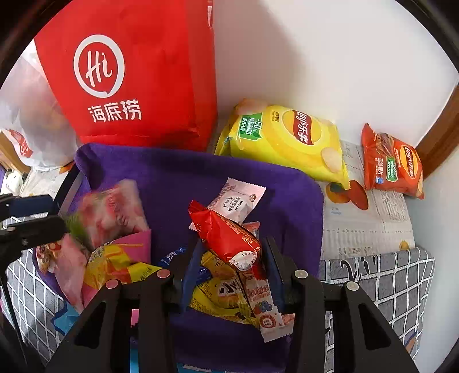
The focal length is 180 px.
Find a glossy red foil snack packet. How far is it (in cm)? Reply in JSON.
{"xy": [226, 235], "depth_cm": 10.7}
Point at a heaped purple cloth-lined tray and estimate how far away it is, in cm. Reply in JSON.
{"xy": [287, 200], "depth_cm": 18.8}
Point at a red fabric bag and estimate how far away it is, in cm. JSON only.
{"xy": [137, 71], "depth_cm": 11.8}
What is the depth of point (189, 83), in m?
0.131
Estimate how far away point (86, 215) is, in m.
0.137
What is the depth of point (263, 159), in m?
0.205
